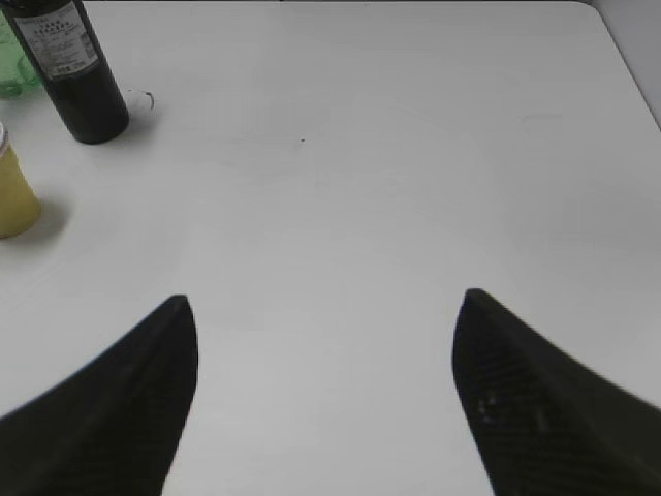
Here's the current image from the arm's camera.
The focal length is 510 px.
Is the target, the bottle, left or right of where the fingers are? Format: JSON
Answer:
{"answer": "left"}
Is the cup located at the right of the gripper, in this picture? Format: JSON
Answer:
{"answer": false}
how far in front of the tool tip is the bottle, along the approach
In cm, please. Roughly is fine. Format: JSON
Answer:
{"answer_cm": 36}
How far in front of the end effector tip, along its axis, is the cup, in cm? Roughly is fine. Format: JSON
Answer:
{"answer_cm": 29}
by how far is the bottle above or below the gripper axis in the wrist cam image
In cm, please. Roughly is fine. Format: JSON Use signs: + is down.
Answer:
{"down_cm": -2}
